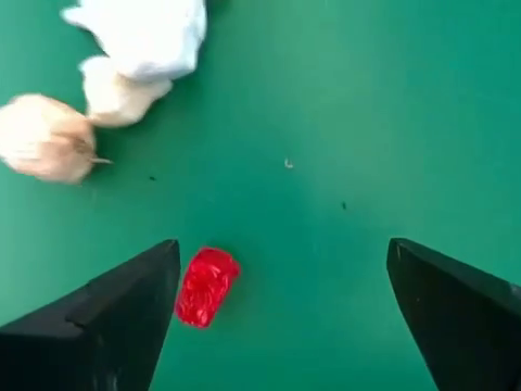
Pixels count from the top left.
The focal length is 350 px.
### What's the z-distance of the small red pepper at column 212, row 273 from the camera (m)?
0.160 m

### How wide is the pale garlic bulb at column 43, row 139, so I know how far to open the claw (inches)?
1.5 in

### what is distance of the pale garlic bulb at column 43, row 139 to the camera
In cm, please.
15.6 cm

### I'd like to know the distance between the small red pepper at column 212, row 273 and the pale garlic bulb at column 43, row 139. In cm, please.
9.6 cm

